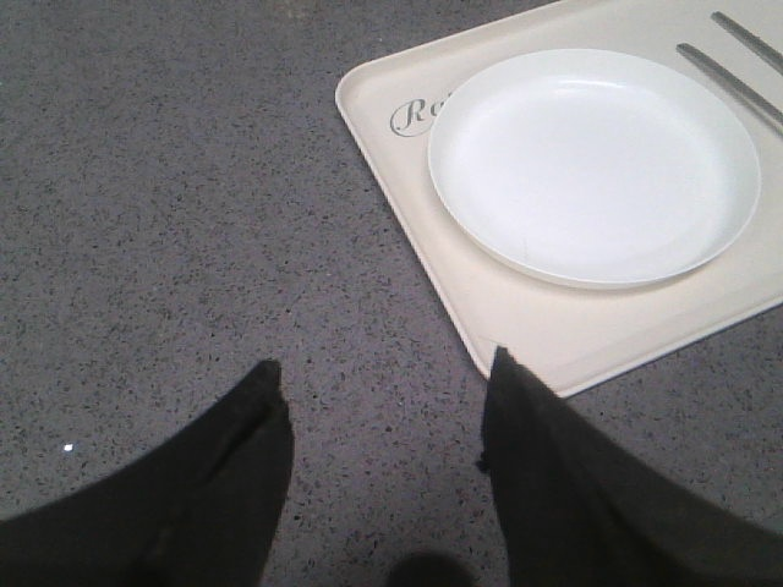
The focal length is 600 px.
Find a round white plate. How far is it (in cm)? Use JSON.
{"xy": [591, 165], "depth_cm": 36.2}
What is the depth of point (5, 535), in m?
0.064
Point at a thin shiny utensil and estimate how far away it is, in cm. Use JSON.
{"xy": [749, 39], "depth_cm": 42.0}
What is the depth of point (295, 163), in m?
0.386
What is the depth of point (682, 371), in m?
0.289
